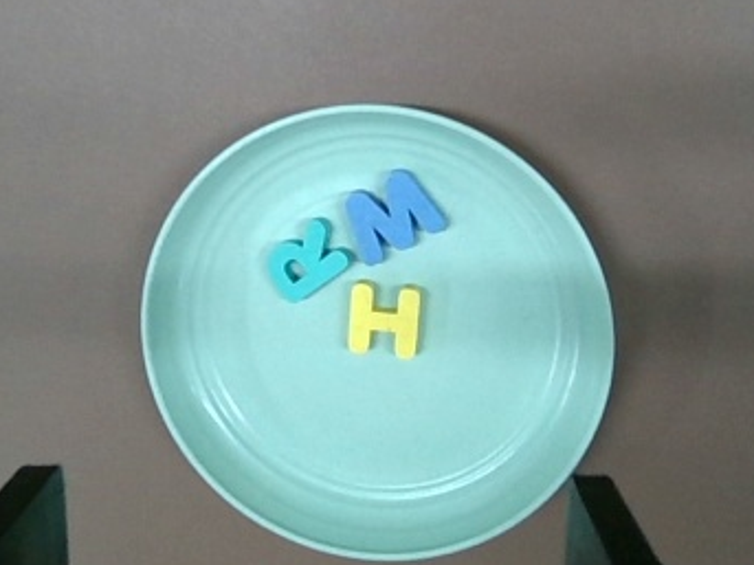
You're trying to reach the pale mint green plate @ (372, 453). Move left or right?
right
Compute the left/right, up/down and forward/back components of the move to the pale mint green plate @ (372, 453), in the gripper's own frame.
10 mm to the right; 75 mm down; 217 mm forward
